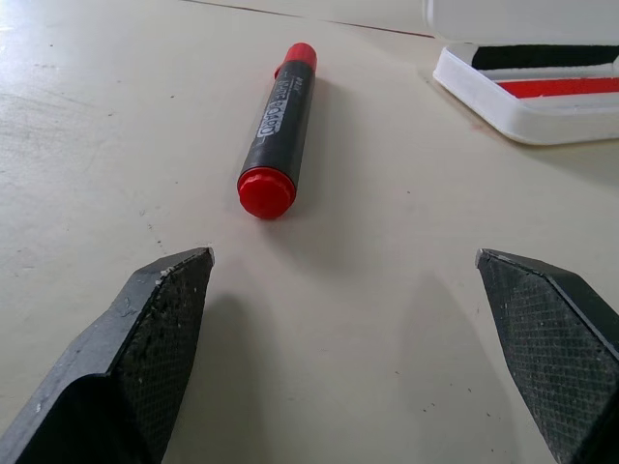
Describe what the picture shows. A dark marker with red ends lies on a pale surface between two black gripper fingers, with a white object holding black and red strips at the upper right.
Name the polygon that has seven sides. A heptagon.
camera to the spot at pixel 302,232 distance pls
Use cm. I'd say 12.4 centimetres.
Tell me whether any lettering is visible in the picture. Yes, there is lettering visible.
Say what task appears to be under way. The gripper seems to be getting ready to pick up a marker.
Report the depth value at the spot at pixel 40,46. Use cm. About 19.6 centimetres from the camera.
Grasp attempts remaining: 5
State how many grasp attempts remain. There are 5 grasp attempts remaining.
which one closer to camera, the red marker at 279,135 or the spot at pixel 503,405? The spot at pixel 503,405, it seems.
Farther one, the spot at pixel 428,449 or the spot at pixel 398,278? The spot at pixel 398,278 is deeper.
